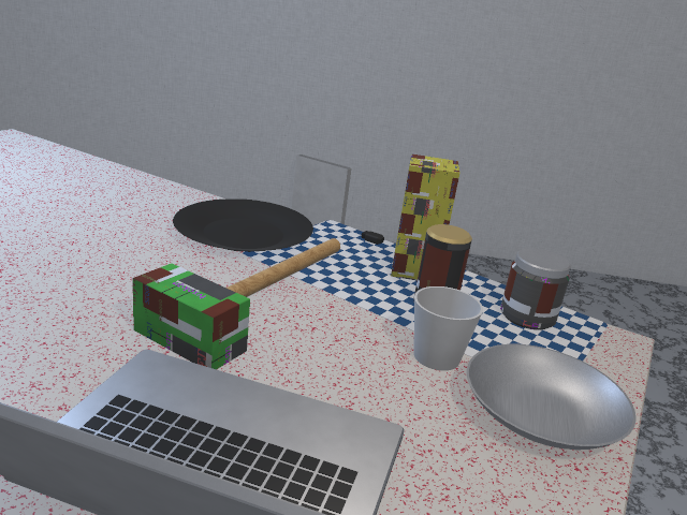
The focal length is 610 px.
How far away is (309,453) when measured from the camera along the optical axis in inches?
23.42

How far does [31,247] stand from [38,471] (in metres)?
0.58

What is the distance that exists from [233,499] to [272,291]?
1.970ft

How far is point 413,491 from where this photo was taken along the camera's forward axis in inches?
22.90

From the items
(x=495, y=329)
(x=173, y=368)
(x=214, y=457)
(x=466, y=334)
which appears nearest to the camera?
(x=214, y=457)

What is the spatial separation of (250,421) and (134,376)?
5.74 inches

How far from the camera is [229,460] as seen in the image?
0.57 metres

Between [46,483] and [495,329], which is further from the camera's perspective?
[495,329]

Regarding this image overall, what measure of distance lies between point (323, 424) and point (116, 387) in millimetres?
223

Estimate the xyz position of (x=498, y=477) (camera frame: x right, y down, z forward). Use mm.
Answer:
(155, 221, 613)

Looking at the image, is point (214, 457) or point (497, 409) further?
point (497, 409)

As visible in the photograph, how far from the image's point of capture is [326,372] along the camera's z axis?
741mm

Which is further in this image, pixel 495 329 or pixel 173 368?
pixel 495 329

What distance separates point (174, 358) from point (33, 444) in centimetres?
32.7

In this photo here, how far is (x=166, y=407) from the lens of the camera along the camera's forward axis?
631 millimetres

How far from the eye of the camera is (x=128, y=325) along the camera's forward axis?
0.78m

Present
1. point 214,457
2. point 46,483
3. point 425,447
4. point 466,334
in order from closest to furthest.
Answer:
point 46,483, point 214,457, point 425,447, point 466,334

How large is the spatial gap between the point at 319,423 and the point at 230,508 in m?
0.30

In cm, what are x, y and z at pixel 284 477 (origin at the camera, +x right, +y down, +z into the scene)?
(-5.4, 20.3, 56.2)

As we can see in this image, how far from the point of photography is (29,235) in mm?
986

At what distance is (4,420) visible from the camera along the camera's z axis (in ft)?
1.16

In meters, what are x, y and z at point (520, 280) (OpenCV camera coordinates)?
(0.255, 0.033, 0.883)

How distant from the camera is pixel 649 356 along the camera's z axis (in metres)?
0.87
